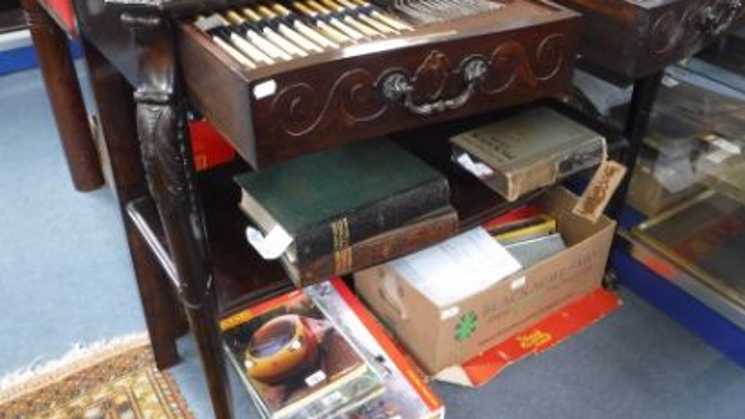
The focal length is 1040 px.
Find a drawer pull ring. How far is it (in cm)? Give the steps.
Pixel: (406, 87)
Endpoints: (386, 98), (486, 76)
Apparent size = √((486 - 386)² + (98 - 76)²) = 102 px
True size ≈ 14.1 cm
Distance = focal length × true size / apparent size = 1040 × 14.1 / 102 = 143.8 cm
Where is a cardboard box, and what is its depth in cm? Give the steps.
Pixel: (495, 300)
Endpoints: (395, 333), (612, 239)
Apparent size = √((612 - 395)² + (333 - 239)²) = 236 px
True size ≈ 47.2 cm
Distance = focal length × true size / apparent size = 1040 × 47.2 / 236 = 208.0 cm
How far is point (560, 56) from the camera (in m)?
1.585
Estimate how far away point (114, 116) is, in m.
1.791
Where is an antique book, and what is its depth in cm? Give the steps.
Pixel: (340, 197)
Endpoints: (246, 214), (444, 179)
Apparent size = √((444 - 246)² + (214 - 179)²) = 201 px
True size ≈ 33.2 cm
Distance = focal length × true size / apparent size = 1040 × 33.2 / 201 = 171.8 cm
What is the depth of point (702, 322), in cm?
221.4
